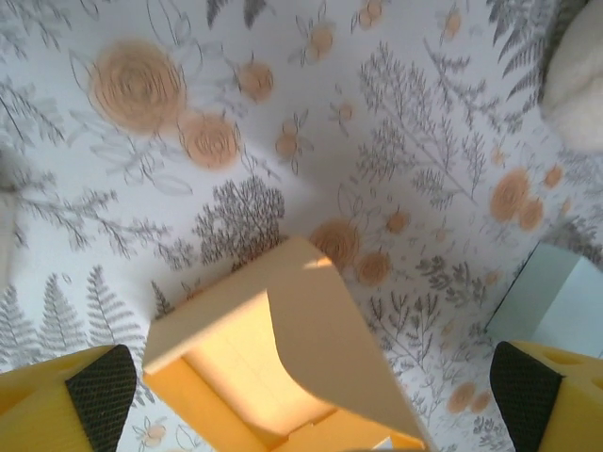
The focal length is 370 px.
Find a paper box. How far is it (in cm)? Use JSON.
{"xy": [268, 362], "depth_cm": 24.8}
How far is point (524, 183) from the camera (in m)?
0.314
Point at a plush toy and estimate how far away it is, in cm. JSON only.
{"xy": [572, 94], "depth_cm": 24.3}
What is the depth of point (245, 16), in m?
0.180
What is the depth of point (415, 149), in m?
0.252
